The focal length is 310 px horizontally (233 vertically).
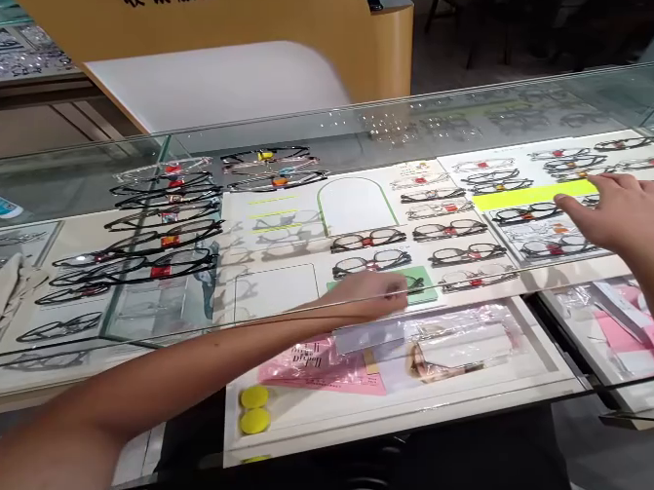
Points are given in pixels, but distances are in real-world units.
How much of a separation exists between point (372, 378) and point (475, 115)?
3.044 feet

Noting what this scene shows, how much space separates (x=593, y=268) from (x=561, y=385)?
0.894 feet

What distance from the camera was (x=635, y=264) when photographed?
271 mm

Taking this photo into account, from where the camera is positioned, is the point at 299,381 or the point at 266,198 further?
the point at 266,198

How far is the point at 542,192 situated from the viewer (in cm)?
61.5

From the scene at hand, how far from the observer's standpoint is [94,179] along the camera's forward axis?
954mm

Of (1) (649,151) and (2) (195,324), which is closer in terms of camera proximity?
(2) (195,324)

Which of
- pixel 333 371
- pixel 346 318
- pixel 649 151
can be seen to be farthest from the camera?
pixel 649 151

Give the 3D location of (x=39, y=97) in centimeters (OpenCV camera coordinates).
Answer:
(-147.6, -102.8, 181.6)

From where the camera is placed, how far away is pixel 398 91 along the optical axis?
1588mm

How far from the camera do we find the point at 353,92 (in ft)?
4.979

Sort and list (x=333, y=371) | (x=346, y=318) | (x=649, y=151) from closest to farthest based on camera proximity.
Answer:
1. (x=346, y=318)
2. (x=333, y=371)
3. (x=649, y=151)

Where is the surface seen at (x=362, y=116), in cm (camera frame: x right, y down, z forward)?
(11.5, -52.9, 94.0)

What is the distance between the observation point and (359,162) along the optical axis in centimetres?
78.6

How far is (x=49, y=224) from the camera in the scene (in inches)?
33.19

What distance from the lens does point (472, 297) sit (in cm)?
51.4

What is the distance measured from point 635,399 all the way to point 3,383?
977 millimetres

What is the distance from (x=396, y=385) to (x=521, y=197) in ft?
1.791

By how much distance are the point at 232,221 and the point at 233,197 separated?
95 mm

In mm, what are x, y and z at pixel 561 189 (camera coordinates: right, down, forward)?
(521, -165, 617)

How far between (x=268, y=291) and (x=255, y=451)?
0.291 meters

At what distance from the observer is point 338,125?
3.054ft

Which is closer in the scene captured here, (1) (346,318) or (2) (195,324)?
(1) (346,318)
